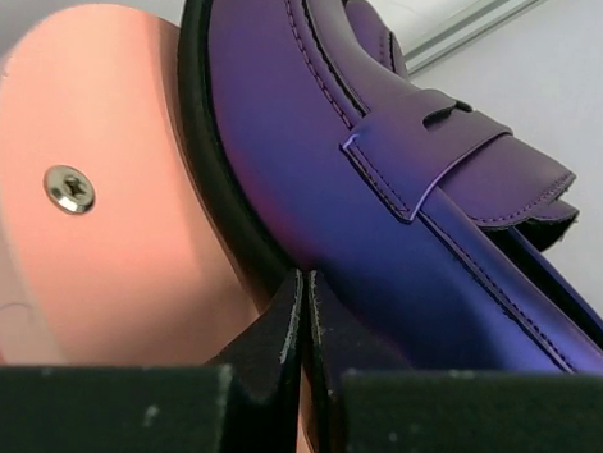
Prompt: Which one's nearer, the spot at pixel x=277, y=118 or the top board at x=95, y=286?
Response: The closer one is the top board at x=95, y=286.

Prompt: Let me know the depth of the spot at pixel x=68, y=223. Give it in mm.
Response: Roughly 116 millimeters from the viewpoint.

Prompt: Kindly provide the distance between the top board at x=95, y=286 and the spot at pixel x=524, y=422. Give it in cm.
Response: 10.3 centimeters or so.

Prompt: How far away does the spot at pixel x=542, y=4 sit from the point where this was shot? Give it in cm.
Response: About 53.6 centimeters.

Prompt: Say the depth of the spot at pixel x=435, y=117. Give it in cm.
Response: 15.1 centimeters.

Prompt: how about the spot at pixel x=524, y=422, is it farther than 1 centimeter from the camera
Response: Yes.

